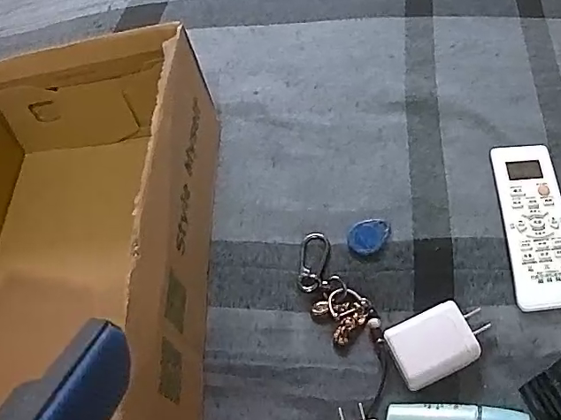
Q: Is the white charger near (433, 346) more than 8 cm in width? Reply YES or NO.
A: NO
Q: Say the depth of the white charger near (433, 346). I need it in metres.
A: roughly 0.326 m
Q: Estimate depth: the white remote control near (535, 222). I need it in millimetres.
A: roughly 379 mm
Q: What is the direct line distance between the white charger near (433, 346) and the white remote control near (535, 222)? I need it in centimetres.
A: roughly 12.1 cm
